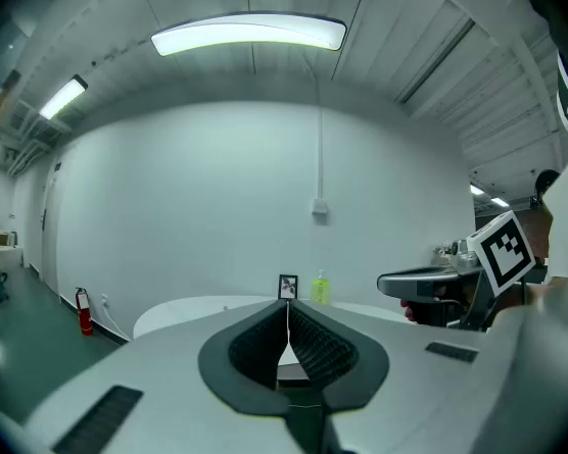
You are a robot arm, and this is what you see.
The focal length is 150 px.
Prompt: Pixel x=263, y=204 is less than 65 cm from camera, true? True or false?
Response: False.

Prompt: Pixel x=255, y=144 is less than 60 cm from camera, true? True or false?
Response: False.

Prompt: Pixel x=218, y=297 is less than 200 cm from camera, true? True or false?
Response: True.

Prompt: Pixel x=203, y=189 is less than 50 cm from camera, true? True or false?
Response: False.

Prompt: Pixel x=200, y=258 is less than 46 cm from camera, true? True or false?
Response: False.

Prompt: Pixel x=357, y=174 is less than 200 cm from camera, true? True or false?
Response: True.

